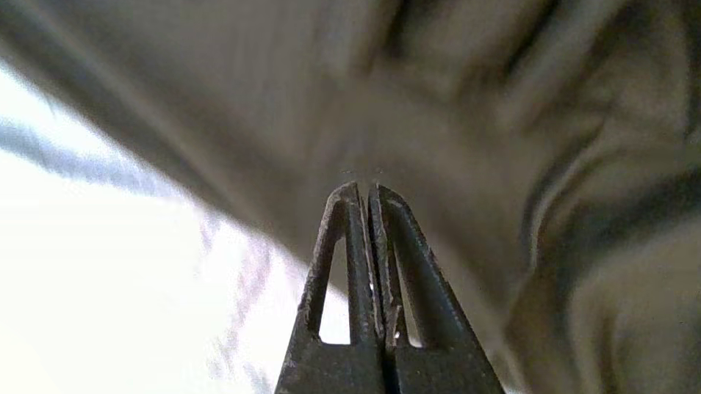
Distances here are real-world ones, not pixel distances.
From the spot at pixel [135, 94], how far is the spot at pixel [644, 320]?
202 mm
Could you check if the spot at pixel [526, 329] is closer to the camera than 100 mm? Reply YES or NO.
NO
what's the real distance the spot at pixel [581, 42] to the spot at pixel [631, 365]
98 mm
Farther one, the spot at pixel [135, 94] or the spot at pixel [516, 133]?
The spot at pixel [135, 94]
